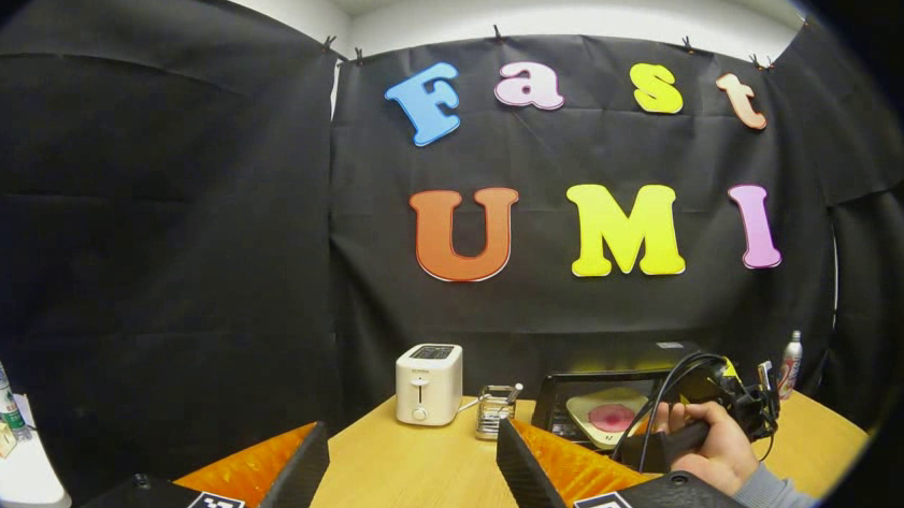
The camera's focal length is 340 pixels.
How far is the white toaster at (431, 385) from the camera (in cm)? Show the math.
Physical size ≈ 12.7 cm
Edges: (396, 385), (461, 385)
Size in pixels = 461 - 396 = 65 px
Depth = focal length × physical size / size in pixels = 340 × 12.7 / 65 = 66.4 cm
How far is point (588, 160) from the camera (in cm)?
87.3
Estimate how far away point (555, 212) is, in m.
0.891
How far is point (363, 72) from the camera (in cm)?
108.5
